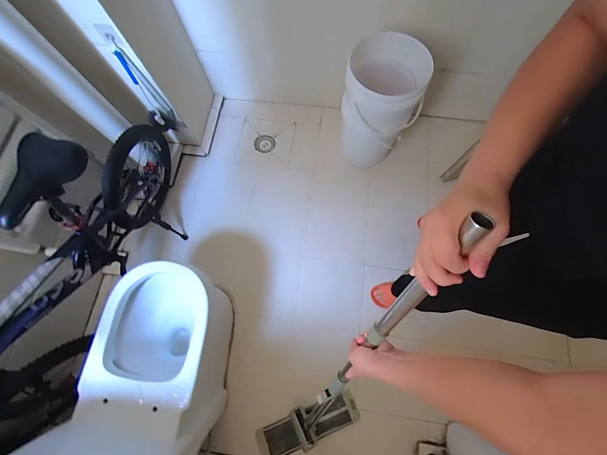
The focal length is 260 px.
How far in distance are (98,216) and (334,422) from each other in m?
1.20

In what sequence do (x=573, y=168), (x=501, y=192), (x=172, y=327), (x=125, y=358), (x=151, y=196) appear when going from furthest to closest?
(x=151, y=196) > (x=172, y=327) > (x=125, y=358) > (x=573, y=168) > (x=501, y=192)

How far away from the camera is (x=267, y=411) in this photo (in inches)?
41.71

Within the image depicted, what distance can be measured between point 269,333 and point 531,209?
3.406ft

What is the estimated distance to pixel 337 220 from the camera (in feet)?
4.30

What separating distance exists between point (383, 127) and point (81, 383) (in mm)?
1333

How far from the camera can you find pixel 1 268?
3.146 feet

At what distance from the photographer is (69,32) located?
0.86 metres

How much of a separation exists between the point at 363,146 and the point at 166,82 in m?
1.17

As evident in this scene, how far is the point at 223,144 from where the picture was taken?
149.3 cm

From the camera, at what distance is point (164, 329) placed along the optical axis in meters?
0.99

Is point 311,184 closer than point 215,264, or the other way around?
point 215,264

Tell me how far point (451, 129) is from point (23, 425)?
87.67 inches

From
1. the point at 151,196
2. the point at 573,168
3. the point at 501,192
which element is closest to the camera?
the point at 501,192

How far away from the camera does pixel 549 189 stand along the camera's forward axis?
1.497 feet

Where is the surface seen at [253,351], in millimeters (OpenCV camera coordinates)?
(-220, 549, 1142)

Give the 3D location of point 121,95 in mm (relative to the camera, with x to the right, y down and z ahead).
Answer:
(-792, -575, 1124)

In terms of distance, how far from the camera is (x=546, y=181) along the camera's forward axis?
45.6 cm

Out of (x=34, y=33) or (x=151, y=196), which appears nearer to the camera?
(x=34, y=33)

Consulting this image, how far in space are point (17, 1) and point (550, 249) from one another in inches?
61.59

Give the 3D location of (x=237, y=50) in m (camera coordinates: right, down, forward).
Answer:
(-0.336, -0.909, 1.323)

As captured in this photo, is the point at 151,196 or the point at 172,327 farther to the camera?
the point at 151,196

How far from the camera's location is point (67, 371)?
2.982 feet
